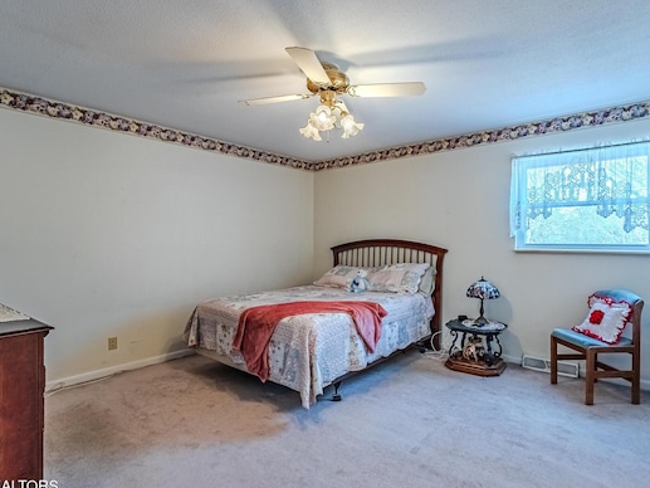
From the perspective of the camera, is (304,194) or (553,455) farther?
(304,194)

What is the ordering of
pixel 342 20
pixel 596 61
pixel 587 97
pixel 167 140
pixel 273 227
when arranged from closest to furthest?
pixel 342 20
pixel 596 61
pixel 587 97
pixel 167 140
pixel 273 227

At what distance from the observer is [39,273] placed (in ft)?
10.9

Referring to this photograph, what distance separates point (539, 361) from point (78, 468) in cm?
377

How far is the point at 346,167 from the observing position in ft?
17.4

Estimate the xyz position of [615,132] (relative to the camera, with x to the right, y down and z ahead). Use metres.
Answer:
(2.60, -1.00, 3.21)

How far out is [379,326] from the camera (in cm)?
335

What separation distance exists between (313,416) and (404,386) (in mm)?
937

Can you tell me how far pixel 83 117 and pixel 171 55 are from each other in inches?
62.3

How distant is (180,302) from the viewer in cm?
422

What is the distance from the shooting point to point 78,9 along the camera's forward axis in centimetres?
200

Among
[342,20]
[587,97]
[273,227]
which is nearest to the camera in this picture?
[342,20]

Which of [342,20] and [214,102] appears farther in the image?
[214,102]

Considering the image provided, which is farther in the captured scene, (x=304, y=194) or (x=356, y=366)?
(x=304, y=194)

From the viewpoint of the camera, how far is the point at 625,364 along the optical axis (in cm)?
315

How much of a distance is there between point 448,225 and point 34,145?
400 cm

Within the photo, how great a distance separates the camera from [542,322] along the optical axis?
11.9 ft

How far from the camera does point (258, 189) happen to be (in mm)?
4991

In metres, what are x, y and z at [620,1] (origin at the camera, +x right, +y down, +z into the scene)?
(1.45, -1.19, 1.76)

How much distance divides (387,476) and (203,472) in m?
1.01

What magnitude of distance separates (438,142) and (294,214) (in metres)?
2.24

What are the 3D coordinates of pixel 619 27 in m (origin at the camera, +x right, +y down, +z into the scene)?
(1.62, -1.19, 1.97)

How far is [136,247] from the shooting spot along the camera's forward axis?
3.88 meters
